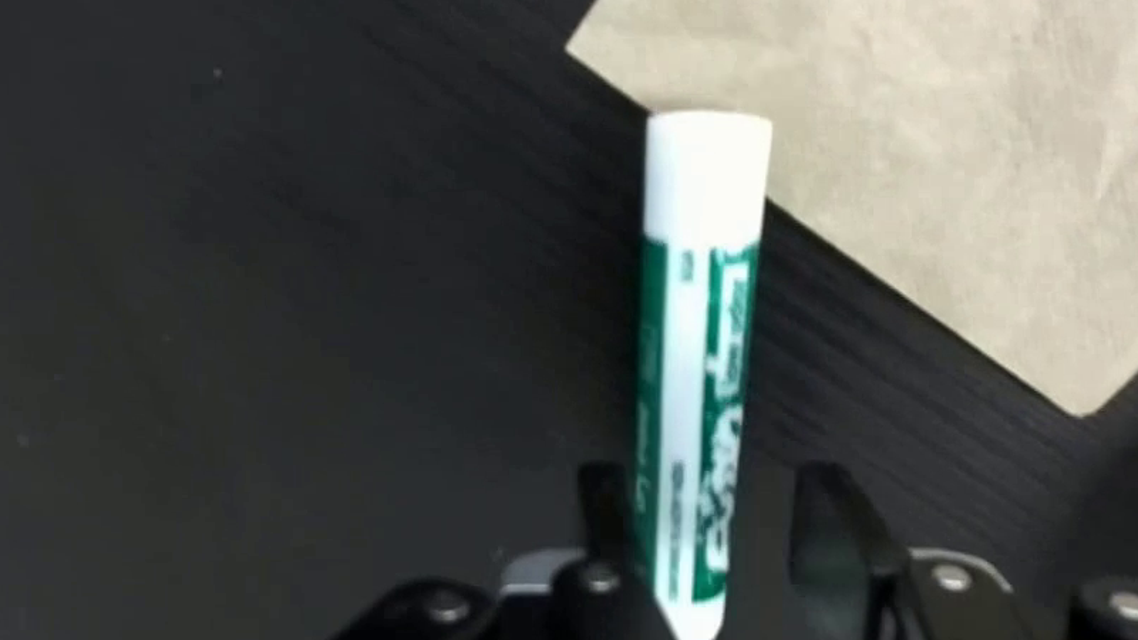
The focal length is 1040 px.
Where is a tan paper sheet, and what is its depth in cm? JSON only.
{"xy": [1020, 144], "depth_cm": 15.9}
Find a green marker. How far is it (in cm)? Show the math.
Position in the image: (700, 384)
Edges: (639, 374), (746, 384)
Apparent span = sqrt((746 - 639)**2 + (384 - 374)**2) = 107 px
Physical span ~ 1.7 cm
Depth = focal length * physical span / apparent span = 1040 * 1.7 / 107 = 16.5 cm
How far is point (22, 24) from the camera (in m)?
0.174
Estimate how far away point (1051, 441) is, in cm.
17.7
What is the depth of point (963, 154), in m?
0.161
